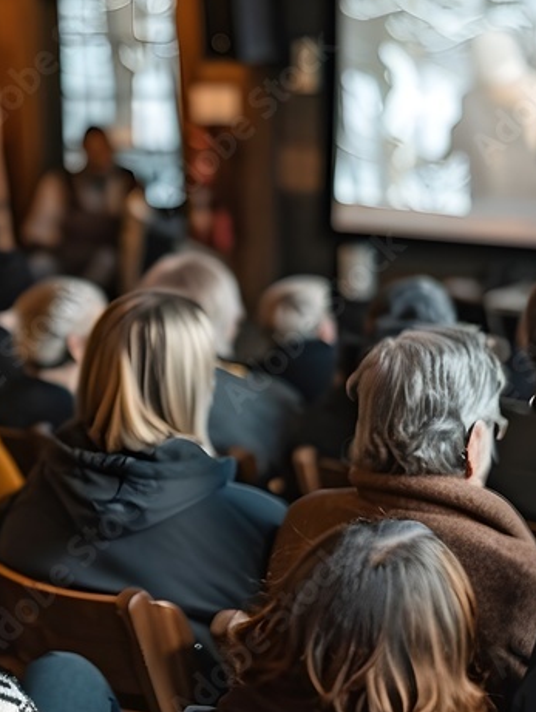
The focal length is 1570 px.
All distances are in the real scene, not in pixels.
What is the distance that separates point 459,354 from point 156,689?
0.75 m

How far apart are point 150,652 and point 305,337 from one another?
7.69 ft

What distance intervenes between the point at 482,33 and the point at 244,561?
18.1 ft

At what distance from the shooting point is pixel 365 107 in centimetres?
849

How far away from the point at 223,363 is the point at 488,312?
3293mm

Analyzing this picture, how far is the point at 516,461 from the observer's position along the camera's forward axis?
321 cm

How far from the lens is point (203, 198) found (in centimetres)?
911

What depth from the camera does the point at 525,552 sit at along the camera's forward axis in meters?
2.57

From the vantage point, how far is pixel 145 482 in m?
2.76

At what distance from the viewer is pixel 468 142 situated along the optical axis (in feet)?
26.5

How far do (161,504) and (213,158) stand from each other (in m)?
6.52

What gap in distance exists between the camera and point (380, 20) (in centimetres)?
830

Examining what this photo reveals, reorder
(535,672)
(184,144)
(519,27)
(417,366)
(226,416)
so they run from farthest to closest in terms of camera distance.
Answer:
(184,144), (519,27), (226,416), (417,366), (535,672)

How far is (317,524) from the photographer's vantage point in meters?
2.73

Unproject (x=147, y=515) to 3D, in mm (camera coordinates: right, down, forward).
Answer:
(-213, 282, 2763)

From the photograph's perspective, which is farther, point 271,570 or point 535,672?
point 271,570

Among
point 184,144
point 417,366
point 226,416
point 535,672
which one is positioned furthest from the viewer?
point 184,144

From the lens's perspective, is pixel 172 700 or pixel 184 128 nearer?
pixel 172 700

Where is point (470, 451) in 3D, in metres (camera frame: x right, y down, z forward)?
(0.34, 0.16, 2.66)

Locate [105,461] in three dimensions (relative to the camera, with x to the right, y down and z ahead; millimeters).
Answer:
(-288, 186, 2767)

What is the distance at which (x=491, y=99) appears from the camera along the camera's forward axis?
7.92m

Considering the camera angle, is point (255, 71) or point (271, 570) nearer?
point (271, 570)

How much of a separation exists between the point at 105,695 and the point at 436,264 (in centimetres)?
625
